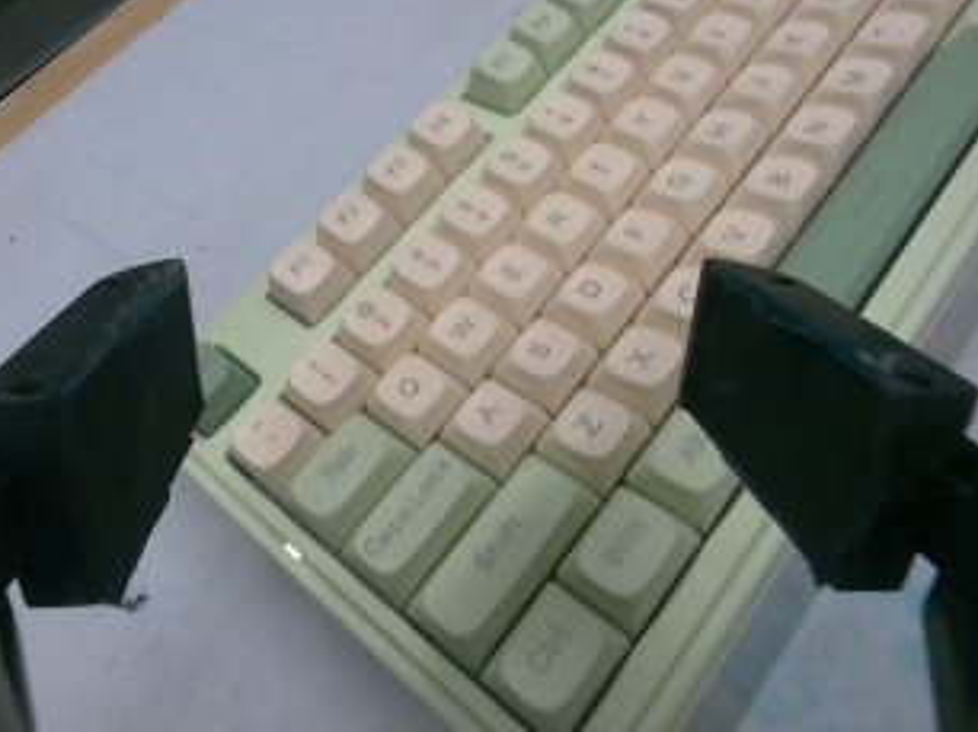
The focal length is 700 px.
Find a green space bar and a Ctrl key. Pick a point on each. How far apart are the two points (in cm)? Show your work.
Green space bar: at (861, 228), depth ≈ 14.7 cm
Ctrl key: at (548, 669), depth ≈ 11.9 cm
Difference in the image plane ≈ 10.9 cm
Depth difference = 14.7 - 11.9 = 2.8 cm
Total distance = √(difference in the image plane² + depth difference²) = √(10.9² + 2.8²) = 11.3 cm
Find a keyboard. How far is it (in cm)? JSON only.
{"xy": [787, 116], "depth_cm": 17.5}
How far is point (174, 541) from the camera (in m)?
0.190
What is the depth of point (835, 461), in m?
0.077
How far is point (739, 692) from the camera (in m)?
0.133
